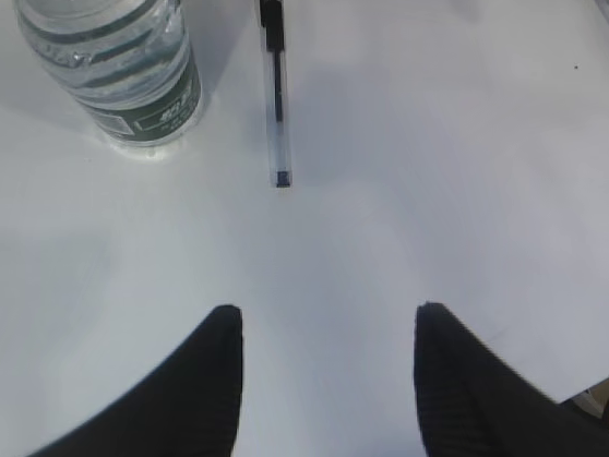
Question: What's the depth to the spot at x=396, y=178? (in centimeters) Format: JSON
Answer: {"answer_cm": 32.6}

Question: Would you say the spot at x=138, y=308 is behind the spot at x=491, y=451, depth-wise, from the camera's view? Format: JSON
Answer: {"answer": true}

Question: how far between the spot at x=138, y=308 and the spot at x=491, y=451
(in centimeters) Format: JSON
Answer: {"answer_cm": 25.5}

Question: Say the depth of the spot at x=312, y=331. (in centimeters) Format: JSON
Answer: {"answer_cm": 31.1}

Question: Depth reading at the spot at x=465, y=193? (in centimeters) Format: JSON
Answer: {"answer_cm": 33.0}

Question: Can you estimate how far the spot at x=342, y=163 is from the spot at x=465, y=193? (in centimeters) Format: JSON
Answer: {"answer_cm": 8.0}

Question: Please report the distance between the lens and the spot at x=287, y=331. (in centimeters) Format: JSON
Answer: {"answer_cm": 30.9}

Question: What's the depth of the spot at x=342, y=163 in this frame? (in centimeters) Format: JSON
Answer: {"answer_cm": 32.2}

